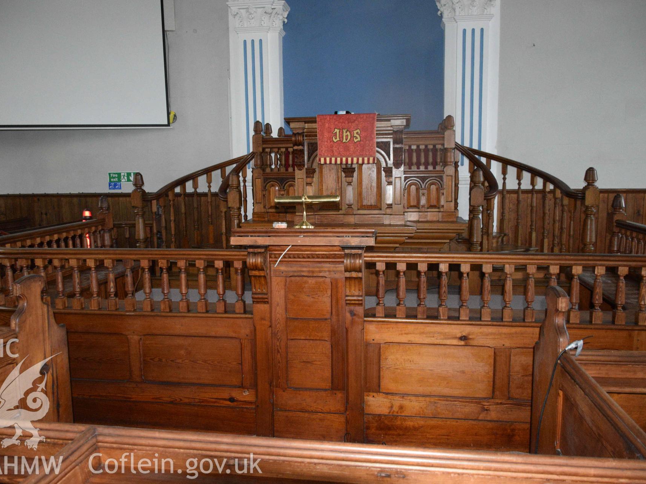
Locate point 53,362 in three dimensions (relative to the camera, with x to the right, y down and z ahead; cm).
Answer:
(-108, 48, 194)

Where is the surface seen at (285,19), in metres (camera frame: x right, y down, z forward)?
(-0.52, -3.07, 6.74)

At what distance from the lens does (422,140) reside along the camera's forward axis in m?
4.58

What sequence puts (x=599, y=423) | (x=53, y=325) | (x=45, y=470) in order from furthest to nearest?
1. (x=53, y=325)
2. (x=599, y=423)
3. (x=45, y=470)

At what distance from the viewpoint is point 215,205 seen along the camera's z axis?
270 inches

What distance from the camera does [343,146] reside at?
167 inches

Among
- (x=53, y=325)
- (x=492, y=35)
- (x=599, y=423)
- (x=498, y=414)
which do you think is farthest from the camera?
(x=492, y=35)

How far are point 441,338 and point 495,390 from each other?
1.33 feet

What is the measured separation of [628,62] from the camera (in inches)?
234

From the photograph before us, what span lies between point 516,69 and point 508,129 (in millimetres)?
740

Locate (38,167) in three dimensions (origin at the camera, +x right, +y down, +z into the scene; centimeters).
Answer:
(-426, -111, 726)

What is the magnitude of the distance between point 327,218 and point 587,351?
2.88m

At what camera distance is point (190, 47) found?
22.3 ft

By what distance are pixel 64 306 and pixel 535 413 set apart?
283 centimetres

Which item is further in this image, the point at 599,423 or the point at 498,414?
the point at 498,414

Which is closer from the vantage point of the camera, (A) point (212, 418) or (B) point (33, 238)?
(A) point (212, 418)

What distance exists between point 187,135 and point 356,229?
5191 millimetres

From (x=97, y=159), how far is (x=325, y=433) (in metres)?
6.02

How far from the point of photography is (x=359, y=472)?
1.09m

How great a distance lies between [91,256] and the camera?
10.2 ft

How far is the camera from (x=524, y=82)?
6.13 meters

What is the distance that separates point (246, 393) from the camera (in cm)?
289

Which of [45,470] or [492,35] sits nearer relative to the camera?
[45,470]
